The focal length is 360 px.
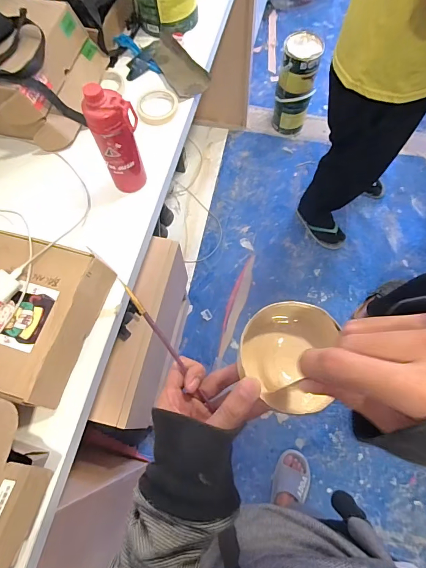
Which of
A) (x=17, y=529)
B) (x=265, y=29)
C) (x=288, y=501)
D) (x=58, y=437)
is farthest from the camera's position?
(x=265, y=29)

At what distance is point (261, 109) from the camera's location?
1.958m

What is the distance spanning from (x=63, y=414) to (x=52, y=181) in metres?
0.500

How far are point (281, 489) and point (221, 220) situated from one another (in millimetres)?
1141

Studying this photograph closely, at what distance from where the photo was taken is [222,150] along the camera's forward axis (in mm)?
1854

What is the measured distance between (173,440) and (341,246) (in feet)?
4.947

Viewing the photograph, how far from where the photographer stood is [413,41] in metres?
0.730

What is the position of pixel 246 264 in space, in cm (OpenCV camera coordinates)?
(15.3, -9.1, 163.6)

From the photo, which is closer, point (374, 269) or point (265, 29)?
point (374, 269)

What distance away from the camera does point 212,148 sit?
6.167 feet

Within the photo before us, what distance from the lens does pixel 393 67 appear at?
780 millimetres

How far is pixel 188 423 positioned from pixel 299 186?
1665 mm

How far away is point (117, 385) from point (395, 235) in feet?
4.560

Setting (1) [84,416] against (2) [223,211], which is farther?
(2) [223,211]

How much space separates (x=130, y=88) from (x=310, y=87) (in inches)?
41.53

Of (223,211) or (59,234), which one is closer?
(59,234)

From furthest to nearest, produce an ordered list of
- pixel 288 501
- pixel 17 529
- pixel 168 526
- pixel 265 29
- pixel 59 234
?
pixel 265 29, pixel 288 501, pixel 59 234, pixel 17 529, pixel 168 526

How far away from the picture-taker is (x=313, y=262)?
5.336 feet

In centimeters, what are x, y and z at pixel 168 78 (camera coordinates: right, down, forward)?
(-11.2, -52.0, 89.8)

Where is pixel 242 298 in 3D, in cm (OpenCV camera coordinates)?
(13.0, 6.7, 159.0)

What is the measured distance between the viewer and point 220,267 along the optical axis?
163.1 centimetres

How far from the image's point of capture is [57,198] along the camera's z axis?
2.509ft

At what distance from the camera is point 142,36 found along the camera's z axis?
0.959 metres
